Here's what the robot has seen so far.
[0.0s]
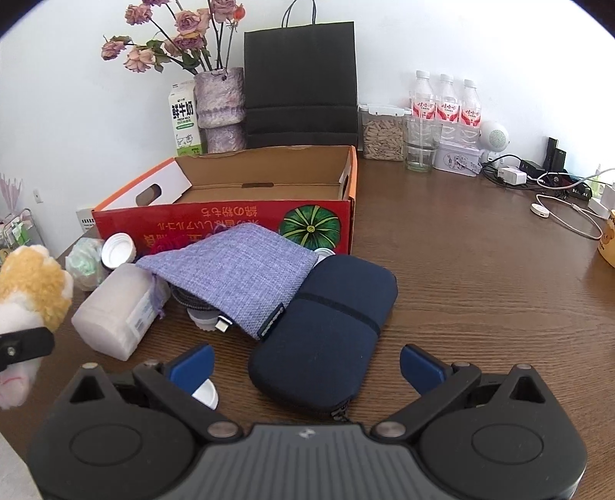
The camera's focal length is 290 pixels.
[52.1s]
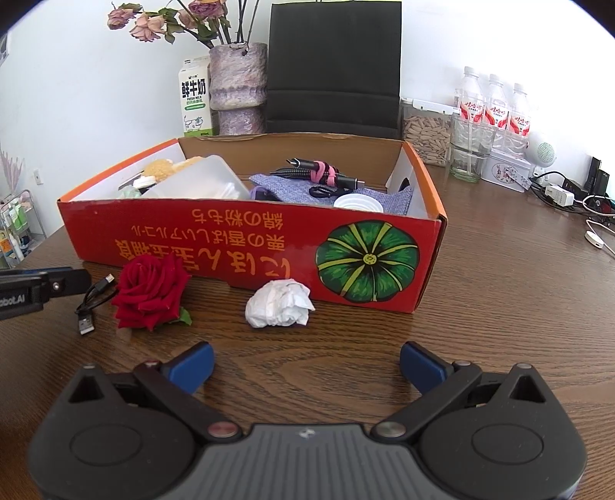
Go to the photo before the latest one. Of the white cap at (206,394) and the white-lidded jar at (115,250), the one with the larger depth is the white-lidded jar.
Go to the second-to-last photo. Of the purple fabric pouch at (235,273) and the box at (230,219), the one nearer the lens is the purple fabric pouch.
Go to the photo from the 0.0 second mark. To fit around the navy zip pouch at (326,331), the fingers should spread 6.9 centimetres.
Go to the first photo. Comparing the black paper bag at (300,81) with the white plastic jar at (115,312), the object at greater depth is the black paper bag.
